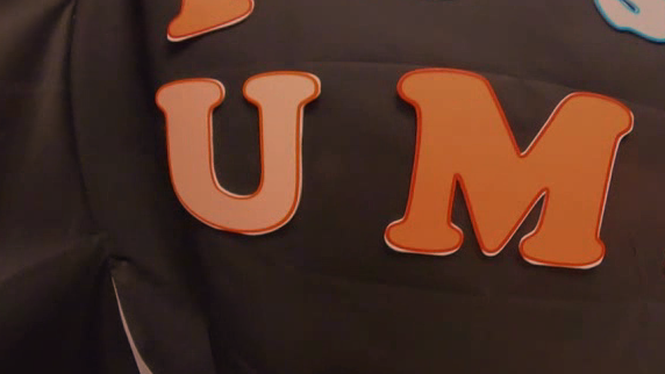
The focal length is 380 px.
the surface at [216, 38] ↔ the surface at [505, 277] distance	56.9 centimeters
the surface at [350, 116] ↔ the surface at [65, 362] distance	71.9 centimeters
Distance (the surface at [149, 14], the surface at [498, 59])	54.1 centimeters
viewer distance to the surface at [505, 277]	46.6 centimeters
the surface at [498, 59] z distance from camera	42.2 centimeters
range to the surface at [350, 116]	47.3 centimeters
